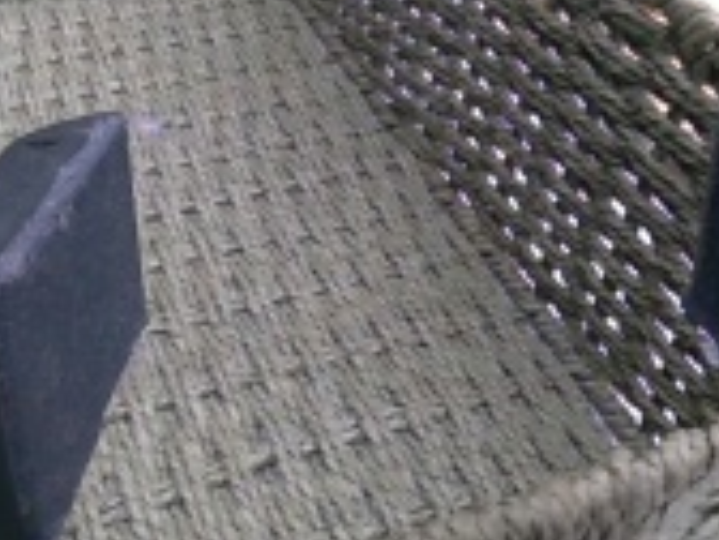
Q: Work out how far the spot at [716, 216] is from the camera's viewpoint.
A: Its depth is about 10.5 centimeters.
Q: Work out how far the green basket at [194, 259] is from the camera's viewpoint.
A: Its depth is about 28.4 centimeters.
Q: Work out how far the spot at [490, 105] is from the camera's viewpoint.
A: Its depth is about 27.9 centimeters.
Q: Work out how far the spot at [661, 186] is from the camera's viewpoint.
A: Its depth is about 21.8 centimeters.
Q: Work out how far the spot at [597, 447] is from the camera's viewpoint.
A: Its depth is about 24.9 centimeters.
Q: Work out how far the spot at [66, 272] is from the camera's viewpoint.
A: Its depth is about 8.7 centimeters.
